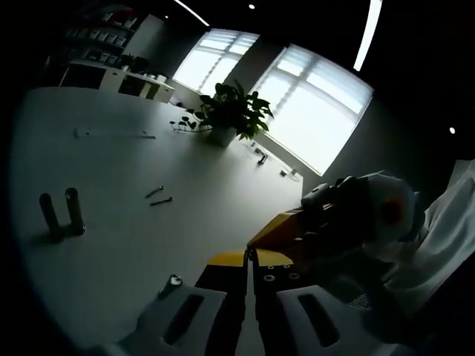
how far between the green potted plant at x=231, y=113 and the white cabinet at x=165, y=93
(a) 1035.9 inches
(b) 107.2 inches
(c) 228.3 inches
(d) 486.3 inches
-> (b) 107.2 inches
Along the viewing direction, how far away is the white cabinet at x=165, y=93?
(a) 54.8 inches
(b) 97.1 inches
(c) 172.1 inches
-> (b) 97.1 inches
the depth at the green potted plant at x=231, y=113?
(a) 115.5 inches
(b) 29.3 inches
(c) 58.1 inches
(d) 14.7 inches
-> (b) 29.3 inches
